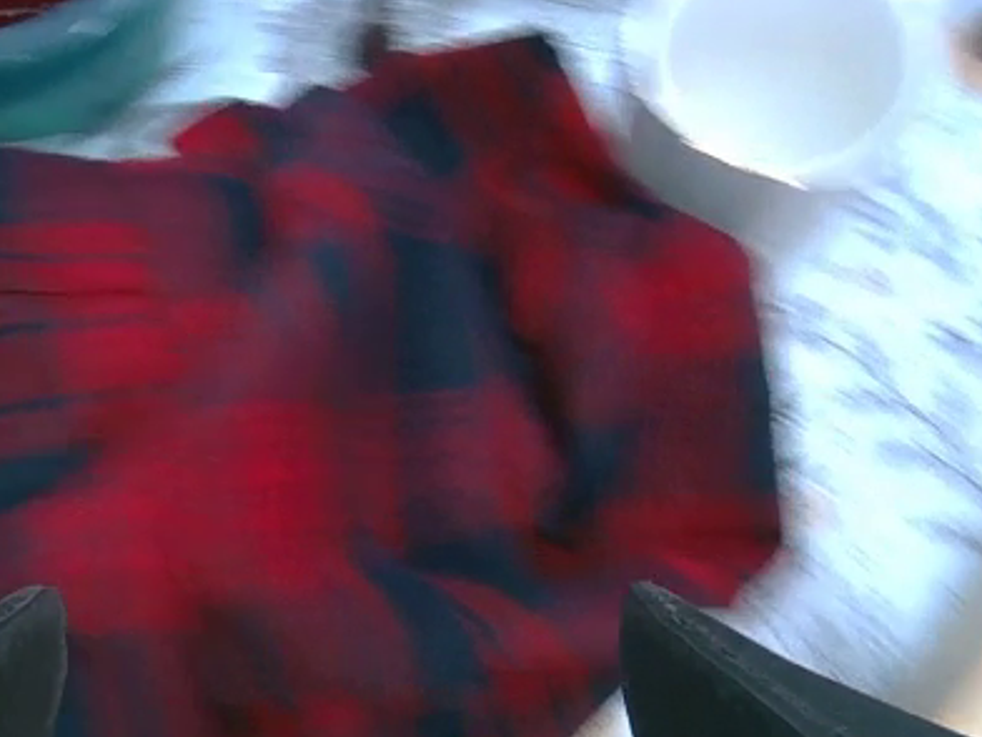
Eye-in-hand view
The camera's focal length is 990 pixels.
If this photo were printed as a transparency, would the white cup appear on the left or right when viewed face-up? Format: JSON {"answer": "right"}
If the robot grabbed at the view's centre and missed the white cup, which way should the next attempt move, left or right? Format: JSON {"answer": "right"}
